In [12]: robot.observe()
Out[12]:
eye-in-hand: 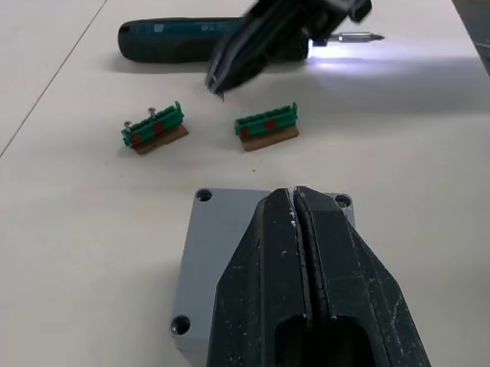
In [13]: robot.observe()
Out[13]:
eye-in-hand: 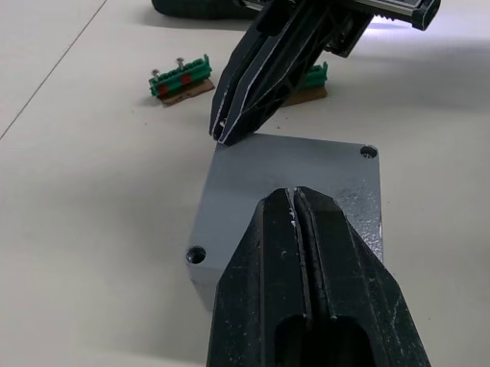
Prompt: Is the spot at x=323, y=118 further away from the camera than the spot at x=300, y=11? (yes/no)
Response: yes

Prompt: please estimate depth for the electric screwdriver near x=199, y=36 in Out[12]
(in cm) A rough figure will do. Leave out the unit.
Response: 33

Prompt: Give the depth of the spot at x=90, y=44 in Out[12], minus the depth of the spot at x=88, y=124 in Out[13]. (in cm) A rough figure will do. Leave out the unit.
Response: 11

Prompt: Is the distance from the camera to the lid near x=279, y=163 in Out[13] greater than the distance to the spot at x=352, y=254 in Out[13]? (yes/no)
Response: yes

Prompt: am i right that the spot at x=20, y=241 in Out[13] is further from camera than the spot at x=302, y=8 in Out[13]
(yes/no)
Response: yes

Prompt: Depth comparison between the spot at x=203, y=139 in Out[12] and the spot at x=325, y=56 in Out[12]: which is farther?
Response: spot at x=325, y=56 in Out[12]

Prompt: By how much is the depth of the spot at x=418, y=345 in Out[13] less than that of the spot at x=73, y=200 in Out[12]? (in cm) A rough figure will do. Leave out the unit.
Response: 21

